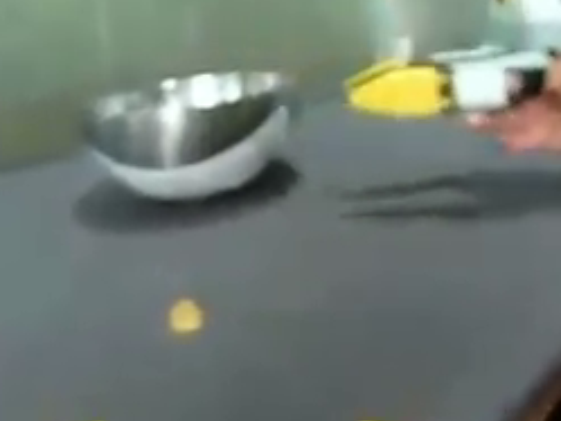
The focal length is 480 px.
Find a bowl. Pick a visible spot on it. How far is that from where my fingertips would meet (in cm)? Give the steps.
Where the fingertips would meet: pixel (224, 388), depth ≈ 12.4 cm
Bowl: pixel (190, 138), depth ≈ 33.0 cm
Ahead = object depth - fingertip depth = 33.0 - 12.4 = 20.6 cm
Right of the fingertips ≈ -2.8 cm
Down from the fingertips ≈ -9.6 cm
Distance = sqrt(ahead^2 + right^2 + down^2) = sqrt(20.6^2 + (-2.8)^2 + (-9.6)^2) = 22.9 cm
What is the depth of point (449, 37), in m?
1.11
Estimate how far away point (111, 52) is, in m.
0.73
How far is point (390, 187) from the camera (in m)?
0.37
